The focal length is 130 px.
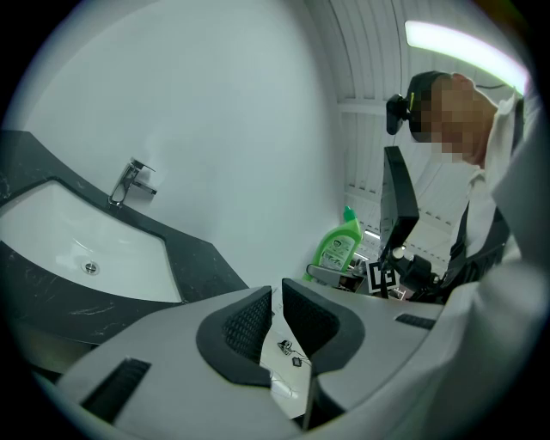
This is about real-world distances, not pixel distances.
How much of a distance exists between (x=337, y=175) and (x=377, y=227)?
2.59 m

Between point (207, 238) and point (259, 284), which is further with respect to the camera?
point (259, 284)

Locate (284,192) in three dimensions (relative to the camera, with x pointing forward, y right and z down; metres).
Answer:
(1.043, 0.068, -0.212)

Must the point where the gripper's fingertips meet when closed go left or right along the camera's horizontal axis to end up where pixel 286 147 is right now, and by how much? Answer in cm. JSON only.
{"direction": "right", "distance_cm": 6.3}

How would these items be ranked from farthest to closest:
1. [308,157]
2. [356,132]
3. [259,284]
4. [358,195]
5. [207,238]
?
1. [358,195]
2. [356,132]
3. [259,284]
4. [308,157]
5. [207,238]

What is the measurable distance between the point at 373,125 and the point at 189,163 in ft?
6.63

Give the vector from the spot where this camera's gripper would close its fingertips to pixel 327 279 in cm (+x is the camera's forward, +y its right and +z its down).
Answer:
(14.4, 10.3, 8.0)

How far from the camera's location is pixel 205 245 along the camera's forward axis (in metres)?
0.61

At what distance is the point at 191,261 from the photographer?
1.271ft

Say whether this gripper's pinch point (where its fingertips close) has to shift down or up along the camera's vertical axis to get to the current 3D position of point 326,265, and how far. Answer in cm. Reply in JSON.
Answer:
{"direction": "down", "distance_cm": 5.6}

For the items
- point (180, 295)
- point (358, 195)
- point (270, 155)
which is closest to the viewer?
point (180, 295)

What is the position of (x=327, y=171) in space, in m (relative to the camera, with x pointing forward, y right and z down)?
(1.533, 0.650, -0.591)

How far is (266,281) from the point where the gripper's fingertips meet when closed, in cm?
149.3

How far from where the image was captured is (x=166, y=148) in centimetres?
37.7

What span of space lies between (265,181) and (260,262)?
74.1 cm

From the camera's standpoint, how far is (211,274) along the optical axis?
0.40m

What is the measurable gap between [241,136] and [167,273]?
0.66 m

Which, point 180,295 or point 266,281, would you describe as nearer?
point 180,295

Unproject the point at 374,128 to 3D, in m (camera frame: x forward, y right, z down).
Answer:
(1.247, 1.267, -1.164)

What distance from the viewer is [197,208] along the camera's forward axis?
1.885 feet

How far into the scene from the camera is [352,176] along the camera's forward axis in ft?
7.49

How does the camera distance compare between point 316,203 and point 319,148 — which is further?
point 316,203

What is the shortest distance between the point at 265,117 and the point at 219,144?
0.32 metres

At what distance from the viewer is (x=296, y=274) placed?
2210 mm

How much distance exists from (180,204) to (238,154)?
37.8 centimetres

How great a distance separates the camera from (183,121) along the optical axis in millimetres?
377

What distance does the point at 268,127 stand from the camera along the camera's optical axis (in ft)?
2.23
